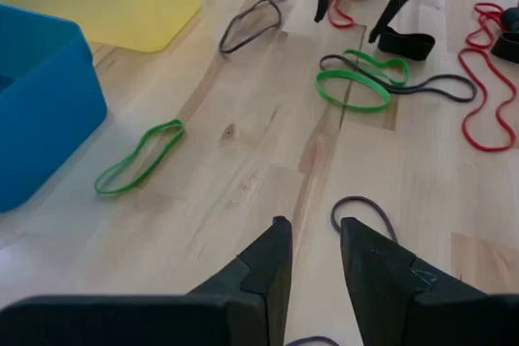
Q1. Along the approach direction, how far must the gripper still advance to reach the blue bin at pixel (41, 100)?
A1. 9.4 cm

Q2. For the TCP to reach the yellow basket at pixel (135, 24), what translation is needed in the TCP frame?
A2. Left: 14.8 cm, up: 8.8 cm, forward: 20.8 cm

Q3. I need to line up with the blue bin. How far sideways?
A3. Left: 16.1 cm

